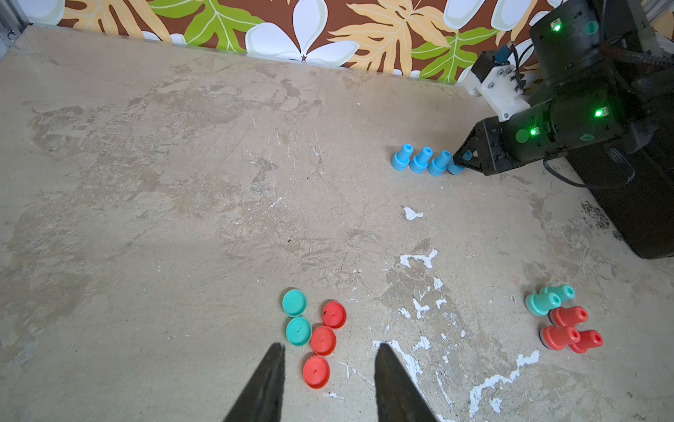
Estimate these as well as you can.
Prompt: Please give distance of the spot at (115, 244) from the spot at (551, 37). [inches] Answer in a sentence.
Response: I get 18.5 in.

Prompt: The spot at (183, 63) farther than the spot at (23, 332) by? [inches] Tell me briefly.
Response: About 8.5 in.

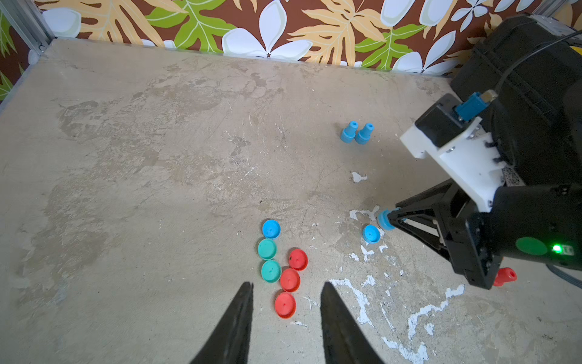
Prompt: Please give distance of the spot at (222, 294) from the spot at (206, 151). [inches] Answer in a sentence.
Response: I get 8.1 in.

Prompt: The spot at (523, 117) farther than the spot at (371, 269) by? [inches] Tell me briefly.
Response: About 6.1 in.

